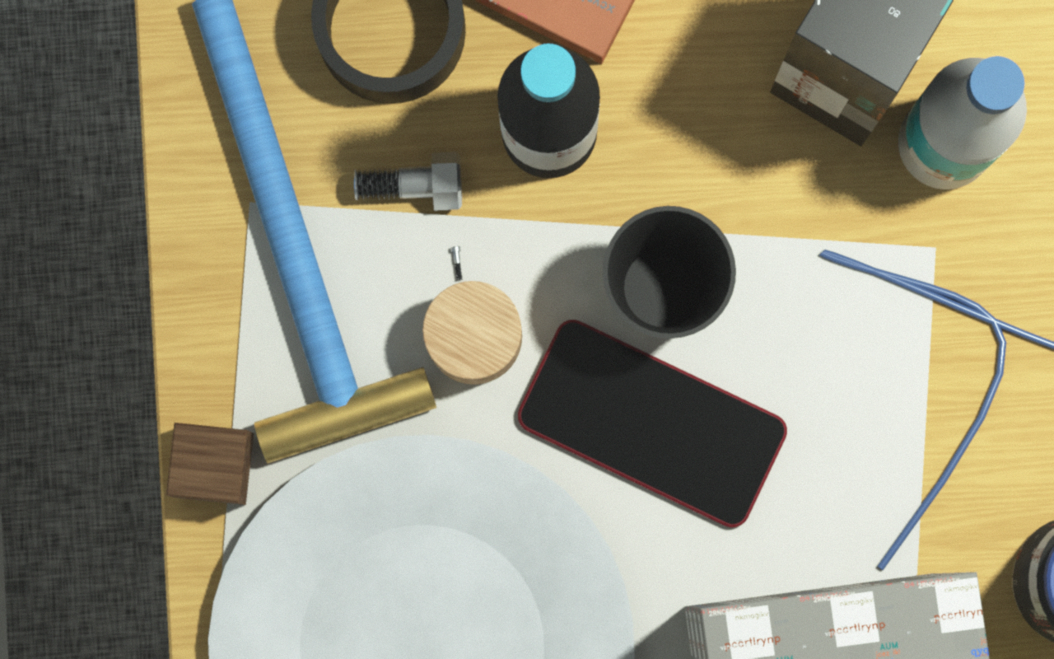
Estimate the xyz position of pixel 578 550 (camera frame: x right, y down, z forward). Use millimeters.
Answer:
(32, 136, 1932)

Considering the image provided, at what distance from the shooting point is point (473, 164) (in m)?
1.967

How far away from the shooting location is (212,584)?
194.7 cm

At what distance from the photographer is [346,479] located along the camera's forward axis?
6.354 ft

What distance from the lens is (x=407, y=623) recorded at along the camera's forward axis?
6.359 feet

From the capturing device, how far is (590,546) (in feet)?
6.334

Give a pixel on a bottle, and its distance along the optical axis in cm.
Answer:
(963, 121), 179.1 cm

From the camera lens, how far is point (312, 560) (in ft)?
6.360

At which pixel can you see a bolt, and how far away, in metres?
(417,182), 1.941 metres

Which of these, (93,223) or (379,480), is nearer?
(379,480)

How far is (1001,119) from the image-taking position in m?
1.786

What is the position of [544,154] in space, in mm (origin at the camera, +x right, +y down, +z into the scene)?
(10, -104, 1857)

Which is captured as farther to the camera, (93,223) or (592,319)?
(93,223)

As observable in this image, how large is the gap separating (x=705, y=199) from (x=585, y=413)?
154 millimetres

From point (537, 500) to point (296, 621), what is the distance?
167mm

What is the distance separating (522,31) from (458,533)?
31.7 cm

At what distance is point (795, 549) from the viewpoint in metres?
1.943

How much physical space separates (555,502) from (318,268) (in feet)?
0.678
